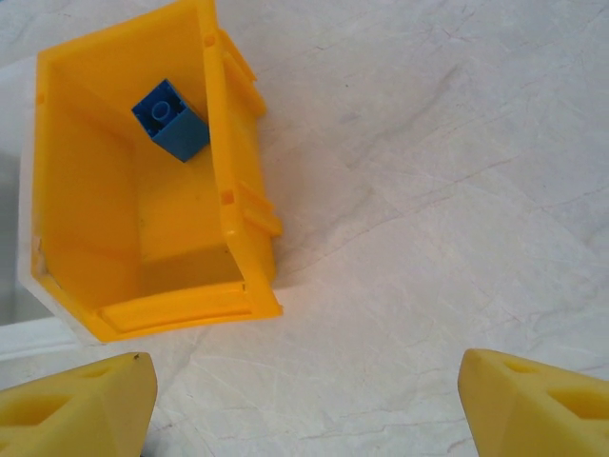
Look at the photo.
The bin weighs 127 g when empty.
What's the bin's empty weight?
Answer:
127 g
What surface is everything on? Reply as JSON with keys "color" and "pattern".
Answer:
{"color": "light grey", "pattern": "marbled veins"}
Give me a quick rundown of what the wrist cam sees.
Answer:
An open orange bin sits at the upper left with a single blue toy brick inside, next to a pale grey or white container at the left edge. Two yellow gripper fingers show at the bottom corners. The rest of the view is a light, marbled surface with nothing on it.
How distant is the blue lego at pixel (169, 119) from the surface at (248, 246) (cm)? No need to be exact. Spell it out.
Answer:
twelve centimetres
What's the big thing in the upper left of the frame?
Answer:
an open plastic bin
Less than 13 centimetres between the lens and the blue lego at pixel (169, 119)?
Answer:
no
